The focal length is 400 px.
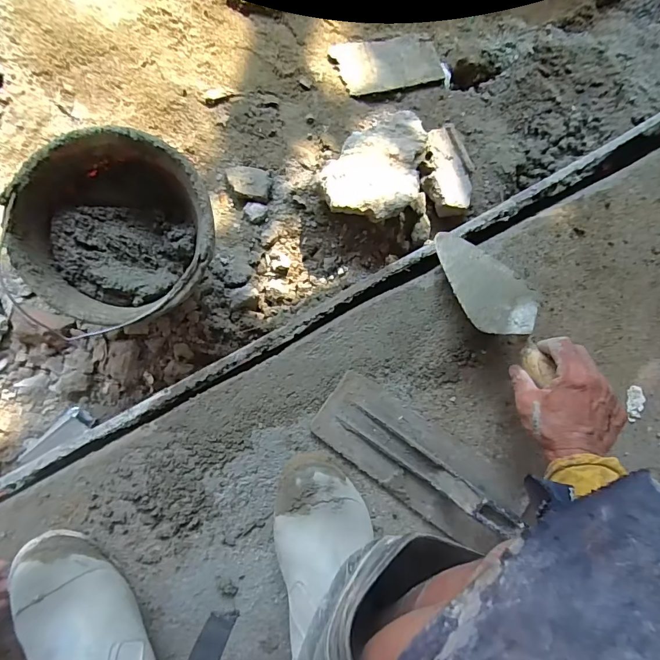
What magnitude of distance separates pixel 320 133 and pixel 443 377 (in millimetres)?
480

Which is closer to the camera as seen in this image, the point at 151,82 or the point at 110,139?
the point at 110,139

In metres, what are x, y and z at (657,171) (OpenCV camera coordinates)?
(0.441, -0.214, 0.544)

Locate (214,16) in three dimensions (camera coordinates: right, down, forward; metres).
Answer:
(-0.197, -0.533, 0.686)

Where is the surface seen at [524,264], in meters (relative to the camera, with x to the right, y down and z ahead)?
(0.249, -0.084, 0.517)

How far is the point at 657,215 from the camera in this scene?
55.1cm

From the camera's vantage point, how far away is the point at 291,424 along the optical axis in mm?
480

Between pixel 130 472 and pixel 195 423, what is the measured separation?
0.088 metres

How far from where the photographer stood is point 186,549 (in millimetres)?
467

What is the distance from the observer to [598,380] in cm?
39.2

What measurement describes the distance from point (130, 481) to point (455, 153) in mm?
701

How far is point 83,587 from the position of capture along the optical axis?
0.405m

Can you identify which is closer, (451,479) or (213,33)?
(451,479)

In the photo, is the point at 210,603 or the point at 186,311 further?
the point at 186,311

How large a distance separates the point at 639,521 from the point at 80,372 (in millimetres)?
686

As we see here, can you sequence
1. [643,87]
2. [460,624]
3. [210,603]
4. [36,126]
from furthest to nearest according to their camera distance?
[643,87] → [36,126] → [210,603] → [460,624]

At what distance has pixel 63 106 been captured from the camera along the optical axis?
64.4cm

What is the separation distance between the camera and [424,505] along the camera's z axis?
501mm

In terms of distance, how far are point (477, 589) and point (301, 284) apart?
1.841 ft

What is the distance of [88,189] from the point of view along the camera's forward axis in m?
0.559

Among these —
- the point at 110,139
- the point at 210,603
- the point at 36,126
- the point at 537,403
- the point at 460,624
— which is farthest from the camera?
the point at 36,126

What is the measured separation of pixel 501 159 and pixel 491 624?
78.0cm

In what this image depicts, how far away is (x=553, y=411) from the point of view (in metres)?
0.402
